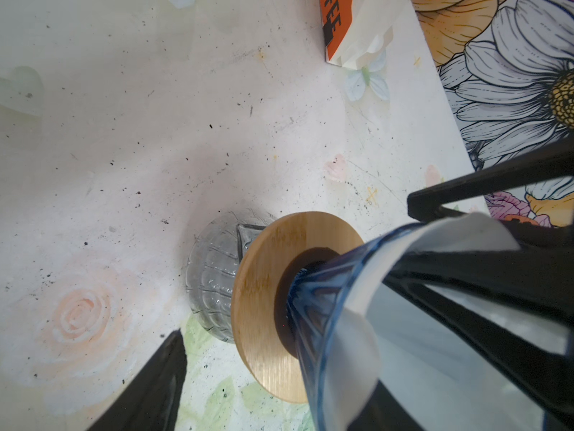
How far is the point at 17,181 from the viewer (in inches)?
5.74

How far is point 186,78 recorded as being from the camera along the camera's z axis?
0.21 metres

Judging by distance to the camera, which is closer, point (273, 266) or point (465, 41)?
point (273, 266)

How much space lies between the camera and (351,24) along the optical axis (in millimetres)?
260

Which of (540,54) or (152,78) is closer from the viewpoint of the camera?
(152,78)

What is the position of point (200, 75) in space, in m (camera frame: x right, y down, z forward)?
(-0.083, -0.125, 0.217)

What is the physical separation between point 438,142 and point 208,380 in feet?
1.49

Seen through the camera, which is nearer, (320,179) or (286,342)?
(286,342)

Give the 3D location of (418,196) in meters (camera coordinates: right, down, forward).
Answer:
(0.071, -0.010, 0.144)

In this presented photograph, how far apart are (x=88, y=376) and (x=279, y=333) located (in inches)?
6.23

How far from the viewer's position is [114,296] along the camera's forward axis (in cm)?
17.7

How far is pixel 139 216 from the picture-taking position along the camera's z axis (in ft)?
0.61

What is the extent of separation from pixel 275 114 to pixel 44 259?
23.5cm

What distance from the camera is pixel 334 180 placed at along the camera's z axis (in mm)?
304

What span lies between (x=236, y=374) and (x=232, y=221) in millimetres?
136

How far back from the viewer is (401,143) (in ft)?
1.24

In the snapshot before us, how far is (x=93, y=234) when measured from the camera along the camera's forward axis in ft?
0.56
